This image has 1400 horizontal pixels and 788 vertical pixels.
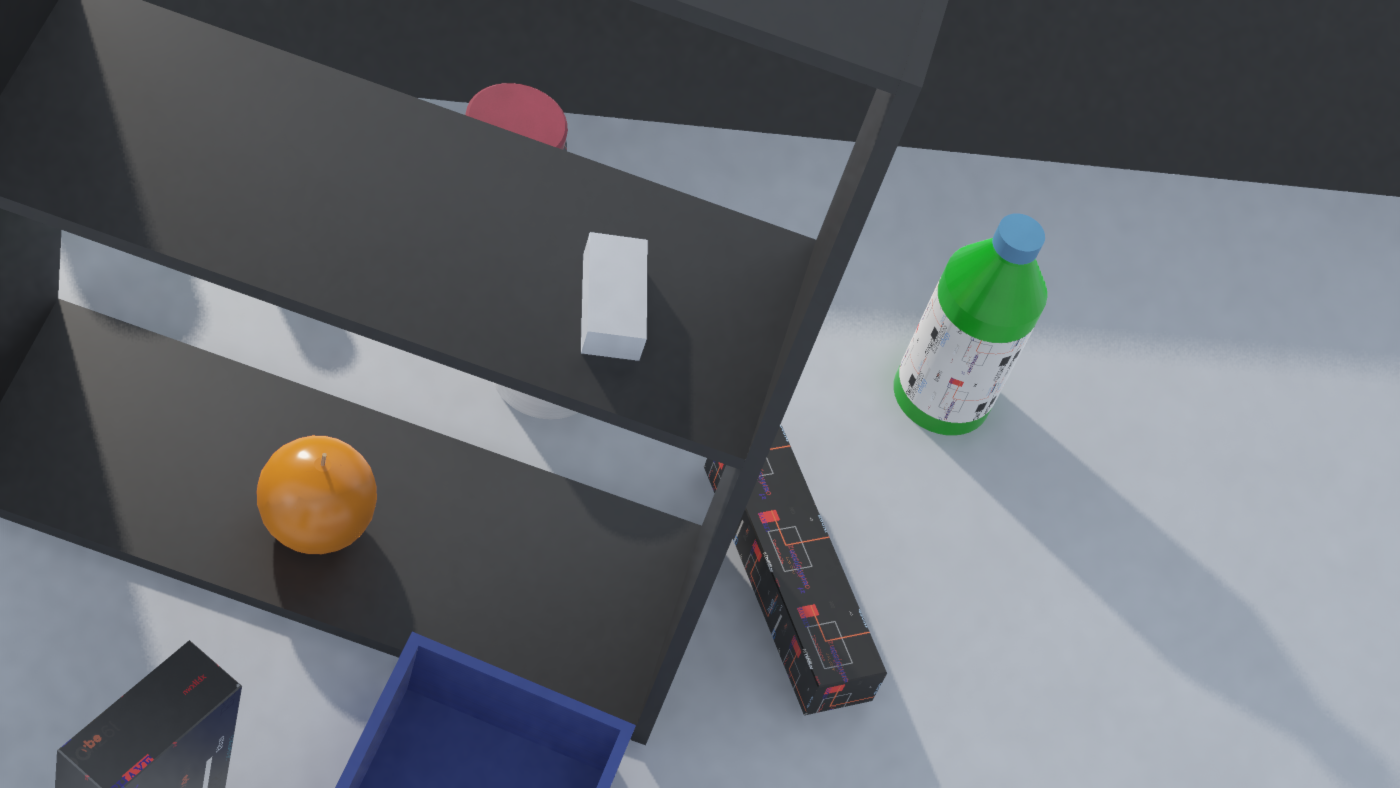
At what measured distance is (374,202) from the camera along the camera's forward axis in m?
1.42

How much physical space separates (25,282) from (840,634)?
528 mm

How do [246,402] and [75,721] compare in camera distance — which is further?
[246,402]

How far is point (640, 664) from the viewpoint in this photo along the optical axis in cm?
162.4

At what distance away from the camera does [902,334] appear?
183.2 cm

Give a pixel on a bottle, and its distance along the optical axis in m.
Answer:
(973, 329), 1.702 m

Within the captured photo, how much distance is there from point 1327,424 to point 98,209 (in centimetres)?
89.6

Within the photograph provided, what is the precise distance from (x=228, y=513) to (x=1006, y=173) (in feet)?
2.09

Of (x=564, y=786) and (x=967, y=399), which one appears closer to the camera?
(x=564, y=786)

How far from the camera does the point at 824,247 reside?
4.336 feet

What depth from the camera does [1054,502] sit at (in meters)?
1.78

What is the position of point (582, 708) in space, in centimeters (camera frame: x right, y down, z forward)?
(-6.7, 18.0, 154.6)

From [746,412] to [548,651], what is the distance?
0.961ft

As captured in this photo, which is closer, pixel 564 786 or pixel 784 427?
pixel 564 786

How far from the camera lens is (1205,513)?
1798 mm

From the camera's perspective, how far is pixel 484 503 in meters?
1.67

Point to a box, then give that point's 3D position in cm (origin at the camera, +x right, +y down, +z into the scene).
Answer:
(803,588), at (6.3, 11.9, 164.9)

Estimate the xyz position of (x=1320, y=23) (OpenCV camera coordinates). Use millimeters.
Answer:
(459, -274, 2001)

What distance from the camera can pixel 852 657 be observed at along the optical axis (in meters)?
1.63
